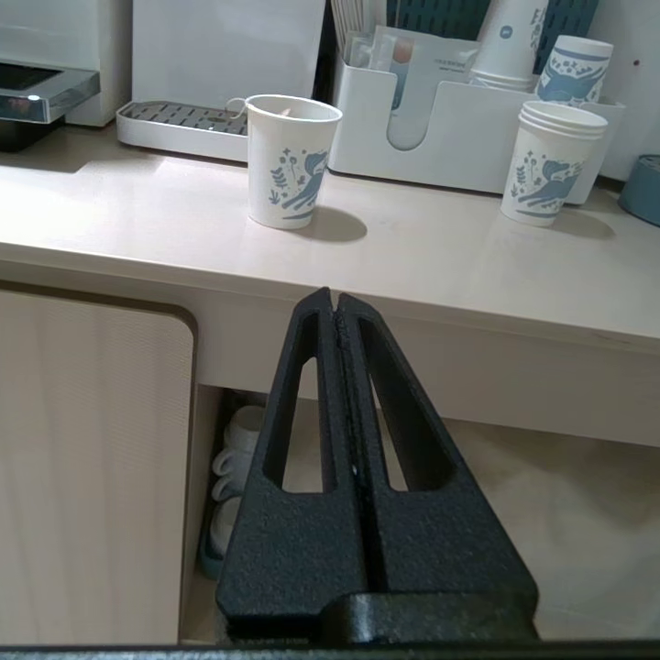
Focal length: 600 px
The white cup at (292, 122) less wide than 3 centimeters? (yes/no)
no

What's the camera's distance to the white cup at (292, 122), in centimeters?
42.7

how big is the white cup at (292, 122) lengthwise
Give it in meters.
0.108

